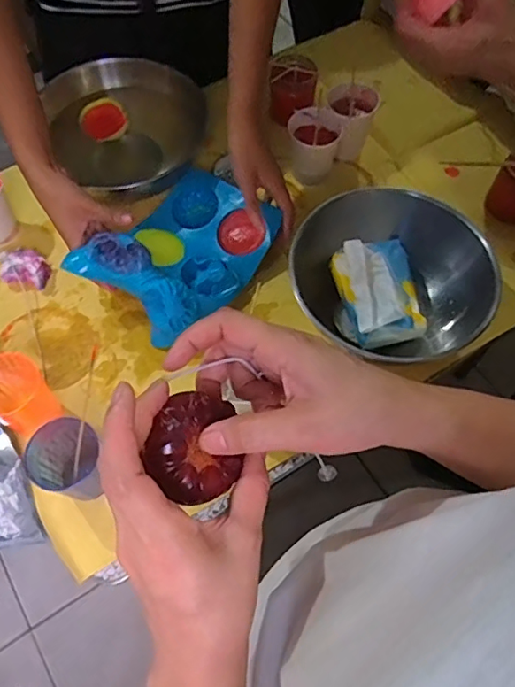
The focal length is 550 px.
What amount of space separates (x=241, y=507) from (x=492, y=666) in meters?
0.145

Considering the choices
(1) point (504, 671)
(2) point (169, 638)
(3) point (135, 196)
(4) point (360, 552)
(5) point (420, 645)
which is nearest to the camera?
(1) point (504, 671)

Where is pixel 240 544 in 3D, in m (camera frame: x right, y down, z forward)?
(-0.009, 0.107, 0.291)

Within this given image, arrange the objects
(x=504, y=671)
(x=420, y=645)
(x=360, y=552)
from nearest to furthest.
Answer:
(x=504, y=671)
(x=420, y=645)
(x=360, y=552)

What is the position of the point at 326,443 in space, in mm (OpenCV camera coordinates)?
(37, 53, 291)

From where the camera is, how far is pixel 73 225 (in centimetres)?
63.8

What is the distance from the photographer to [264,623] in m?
0.339

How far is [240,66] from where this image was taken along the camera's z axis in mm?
632

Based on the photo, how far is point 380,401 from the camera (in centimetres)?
29.3

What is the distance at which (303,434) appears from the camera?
290mm

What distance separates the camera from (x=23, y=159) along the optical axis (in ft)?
1.984

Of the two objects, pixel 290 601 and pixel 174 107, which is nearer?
pixel 290 601

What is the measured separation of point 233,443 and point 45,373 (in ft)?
1.434

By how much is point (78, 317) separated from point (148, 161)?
10.63 inches

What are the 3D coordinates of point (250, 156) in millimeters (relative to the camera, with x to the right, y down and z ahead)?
(-8, -219, 640)

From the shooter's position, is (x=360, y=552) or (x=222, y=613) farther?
(x=360, y=552)

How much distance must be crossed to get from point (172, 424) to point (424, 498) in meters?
0.168

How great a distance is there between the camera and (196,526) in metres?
0.271

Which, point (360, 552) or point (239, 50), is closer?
point (360, 552)

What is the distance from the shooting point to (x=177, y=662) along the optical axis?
28.0 centimetres

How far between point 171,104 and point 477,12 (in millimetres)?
470

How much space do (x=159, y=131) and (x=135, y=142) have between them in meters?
0.038

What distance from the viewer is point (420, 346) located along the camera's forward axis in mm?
687
